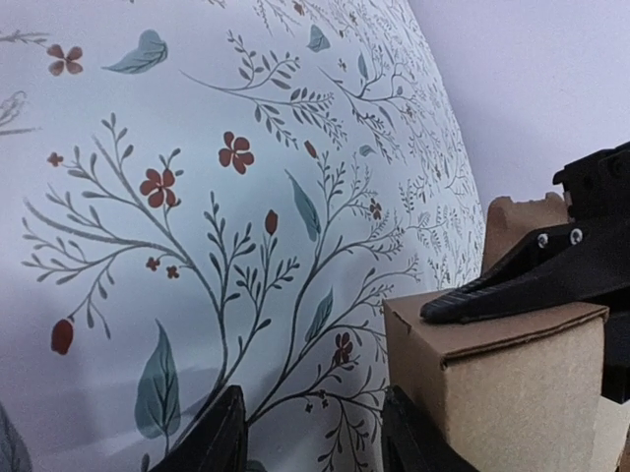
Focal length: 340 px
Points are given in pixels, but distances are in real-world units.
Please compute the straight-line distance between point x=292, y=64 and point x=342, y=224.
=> 3.5 inches.
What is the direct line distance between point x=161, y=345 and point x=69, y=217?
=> 1.6 inches.
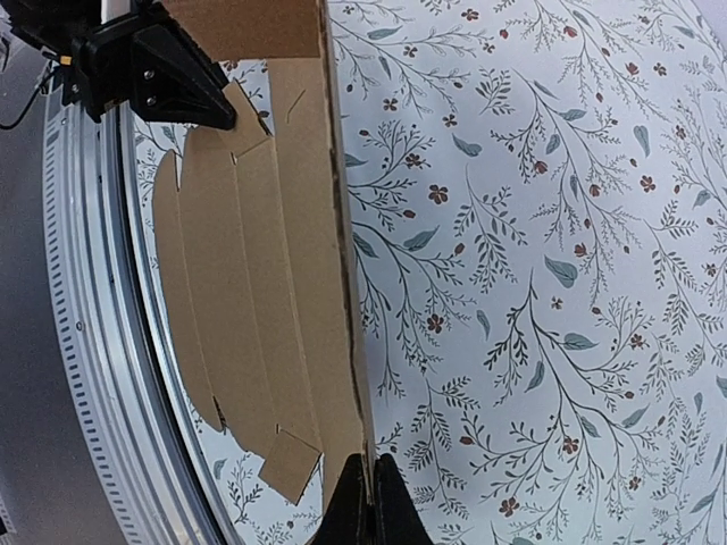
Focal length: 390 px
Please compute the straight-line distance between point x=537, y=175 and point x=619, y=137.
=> 3.9 inches.
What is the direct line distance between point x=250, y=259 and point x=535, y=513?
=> 12.5 inches.
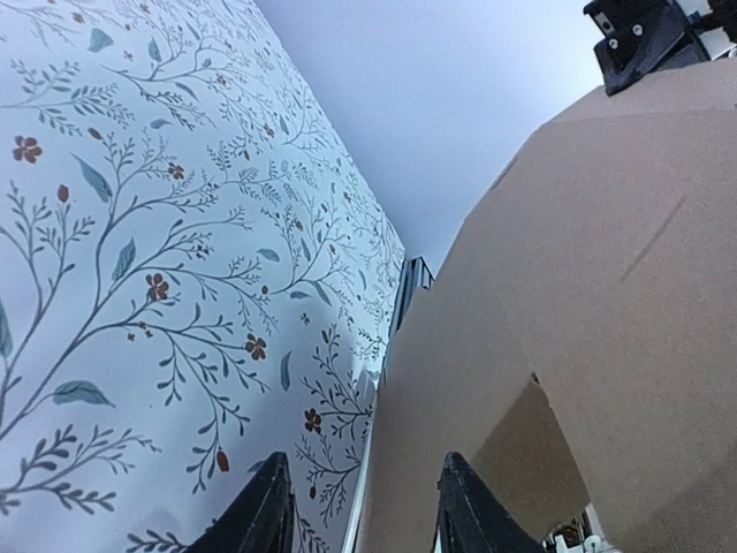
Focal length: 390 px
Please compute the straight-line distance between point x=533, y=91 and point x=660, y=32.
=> 19.9 inches.
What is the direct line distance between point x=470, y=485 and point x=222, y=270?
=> 7.8 inches.
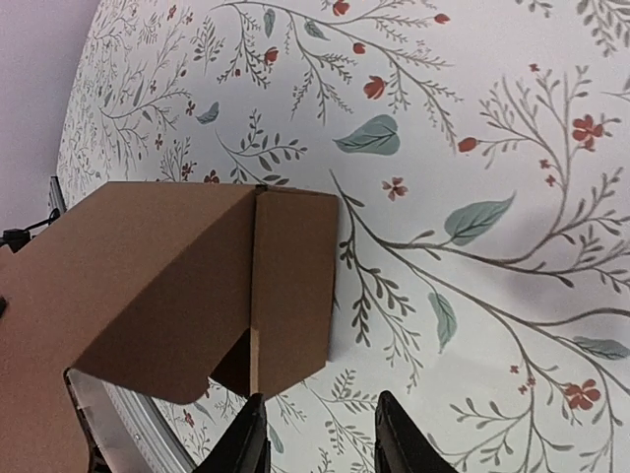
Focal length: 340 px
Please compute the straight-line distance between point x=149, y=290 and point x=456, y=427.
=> 5.7 inches.
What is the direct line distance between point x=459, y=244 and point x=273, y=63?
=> 5.8 inches.
